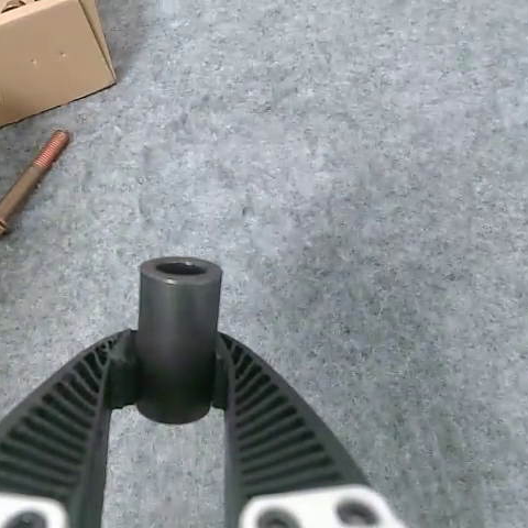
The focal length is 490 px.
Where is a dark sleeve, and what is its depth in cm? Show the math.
Position in the image: (179, 325)
Edges: (172, 424), (181, 258)
Size in the image = √((181 - 172)² + (424 - 258)²) = 166 px
True size ≈ 4.1 cm
Distance from the camera = focal length × true size / size in the image = 490 × 4.1 / 166 = 12.1 cm
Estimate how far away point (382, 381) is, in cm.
23.1
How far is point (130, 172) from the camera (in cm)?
28.9
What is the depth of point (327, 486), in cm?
8.1
